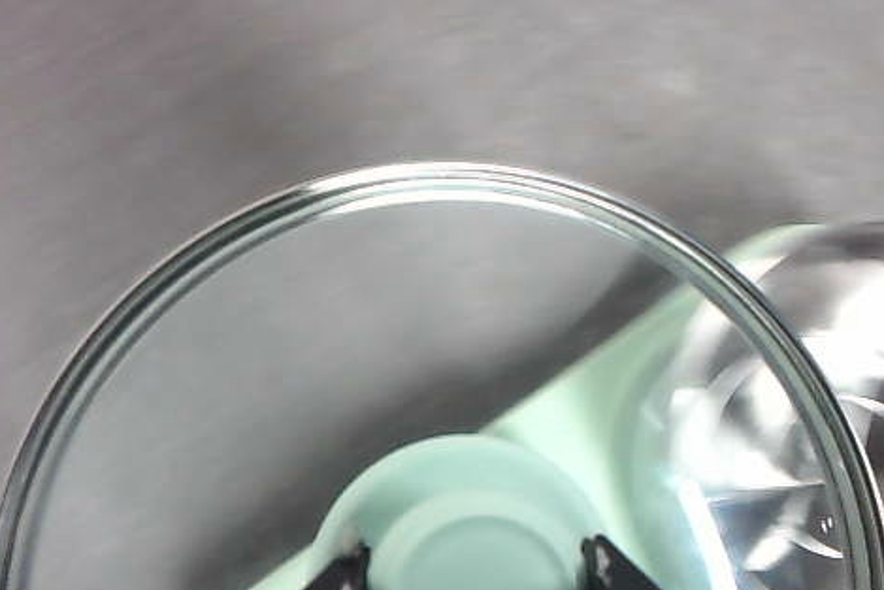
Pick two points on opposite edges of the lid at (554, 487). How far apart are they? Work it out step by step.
Physical span: about 15.1 cm
Endpoints: (8, 487), (873, 487)
Apparent span = 873 - 8 = 865 px
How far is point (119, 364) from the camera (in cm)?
15.2
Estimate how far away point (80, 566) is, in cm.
38.4
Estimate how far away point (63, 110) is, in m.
0.438
